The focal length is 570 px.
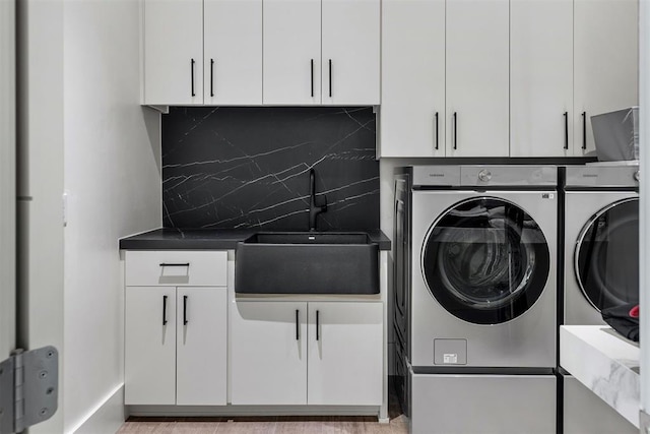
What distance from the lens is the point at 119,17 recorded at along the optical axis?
263cm

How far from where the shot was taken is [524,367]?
8.43ft

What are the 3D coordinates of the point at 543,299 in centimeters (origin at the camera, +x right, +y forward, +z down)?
(97, 255, 37)

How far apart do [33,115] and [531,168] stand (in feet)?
7.41

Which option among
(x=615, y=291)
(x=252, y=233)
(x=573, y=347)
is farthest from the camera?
(x=252, y=233)

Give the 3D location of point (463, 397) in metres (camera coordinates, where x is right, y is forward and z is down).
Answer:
(0.62, 2.56, 0.81)

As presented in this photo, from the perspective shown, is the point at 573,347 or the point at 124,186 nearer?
the point at 573,347

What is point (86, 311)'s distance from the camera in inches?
91.3

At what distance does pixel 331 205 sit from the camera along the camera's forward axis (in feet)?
11.0

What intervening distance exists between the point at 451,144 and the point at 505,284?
78 centimetres

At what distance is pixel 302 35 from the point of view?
293 cm

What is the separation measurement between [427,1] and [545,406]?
6.57 ft

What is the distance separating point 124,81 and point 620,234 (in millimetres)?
2364

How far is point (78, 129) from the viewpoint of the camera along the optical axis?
2236mm

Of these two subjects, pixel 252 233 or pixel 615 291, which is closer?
pixel 615 291

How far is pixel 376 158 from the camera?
130 inches

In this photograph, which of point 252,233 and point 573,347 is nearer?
point 573,347

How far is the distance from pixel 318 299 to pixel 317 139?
106 cm

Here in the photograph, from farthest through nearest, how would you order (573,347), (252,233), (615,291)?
(252,233)
(615,291)
(573,347)

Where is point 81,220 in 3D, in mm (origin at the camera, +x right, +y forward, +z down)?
(-963, 2271, 12)

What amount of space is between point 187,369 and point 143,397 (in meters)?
0.24

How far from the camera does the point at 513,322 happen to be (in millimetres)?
2551

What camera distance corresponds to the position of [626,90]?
290 centimetres
